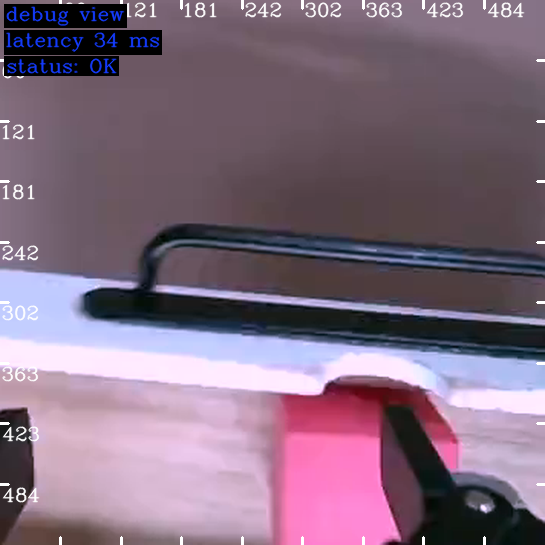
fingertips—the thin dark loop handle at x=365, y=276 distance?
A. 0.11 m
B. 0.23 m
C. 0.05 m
B.
